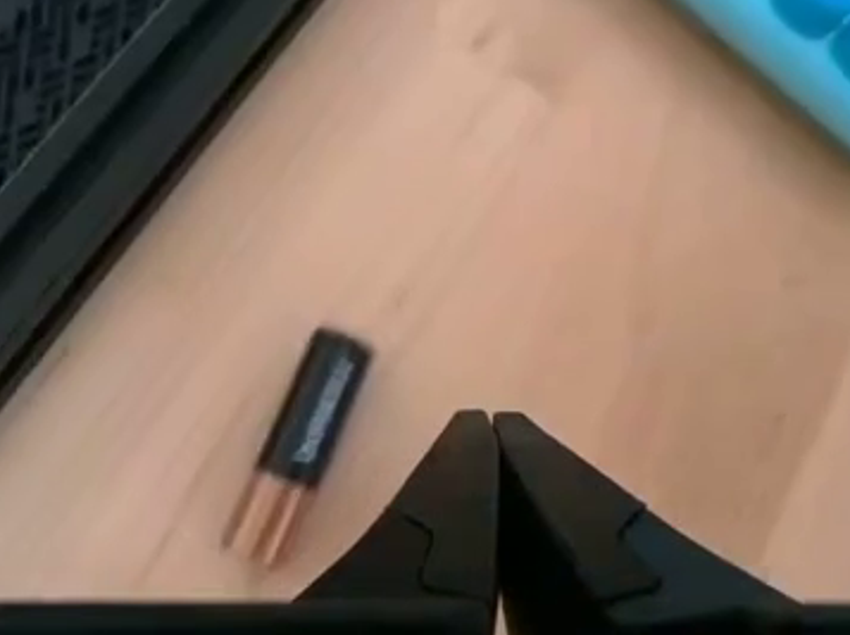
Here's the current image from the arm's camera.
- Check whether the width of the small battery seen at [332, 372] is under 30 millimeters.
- Yes
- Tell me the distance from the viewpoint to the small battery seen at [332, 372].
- 15.0 centimeters
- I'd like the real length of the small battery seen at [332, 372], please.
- 4.8 centimeters
